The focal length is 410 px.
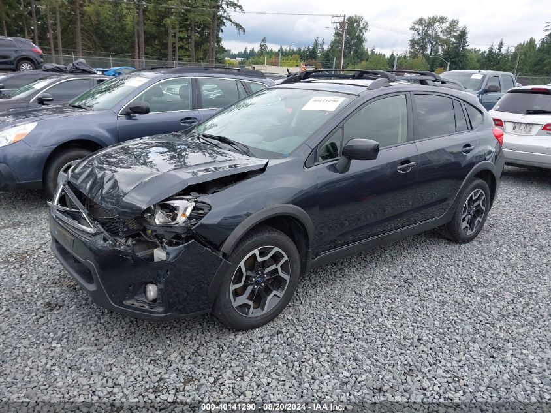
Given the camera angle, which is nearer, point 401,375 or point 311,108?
point 401,375

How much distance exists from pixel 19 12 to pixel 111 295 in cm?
5327

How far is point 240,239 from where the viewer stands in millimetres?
2703

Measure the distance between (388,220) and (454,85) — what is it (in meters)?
2.11

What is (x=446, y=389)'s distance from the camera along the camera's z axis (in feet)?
8.30

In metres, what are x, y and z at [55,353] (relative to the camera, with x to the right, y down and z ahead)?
(-1.41, 0.94, 2.63)

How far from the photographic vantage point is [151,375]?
250cm

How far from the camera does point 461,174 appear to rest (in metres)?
4.28

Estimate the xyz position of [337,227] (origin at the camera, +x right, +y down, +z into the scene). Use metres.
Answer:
(0.50, 0.17, 3.31)

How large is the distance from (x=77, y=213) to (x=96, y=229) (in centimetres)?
34

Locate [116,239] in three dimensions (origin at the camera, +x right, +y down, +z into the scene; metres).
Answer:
(-0.99, 0.21, 2.57)

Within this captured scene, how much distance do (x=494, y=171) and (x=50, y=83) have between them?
819 centimetres

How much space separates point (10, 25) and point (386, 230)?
176 feet

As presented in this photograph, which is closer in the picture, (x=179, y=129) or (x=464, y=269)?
(x=464, y=269)

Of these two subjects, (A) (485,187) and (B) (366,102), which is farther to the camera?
(A) (485,187)

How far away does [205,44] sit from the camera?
55.8 meters

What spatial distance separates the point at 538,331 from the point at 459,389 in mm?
1095

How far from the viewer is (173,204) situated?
2.53m

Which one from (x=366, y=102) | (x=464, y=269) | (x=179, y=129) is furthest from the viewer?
(x=179, y=129)

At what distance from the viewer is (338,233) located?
3345 millimetres

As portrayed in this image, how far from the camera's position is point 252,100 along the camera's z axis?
419 cm

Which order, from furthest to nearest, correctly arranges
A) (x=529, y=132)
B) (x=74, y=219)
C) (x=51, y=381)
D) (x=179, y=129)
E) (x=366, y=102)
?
(x=529, y=132) → (x=179, y=129) → (x=366, y=102) → (x=74, y=219) → (x=51, y=381)

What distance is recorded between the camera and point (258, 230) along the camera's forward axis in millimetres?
2832
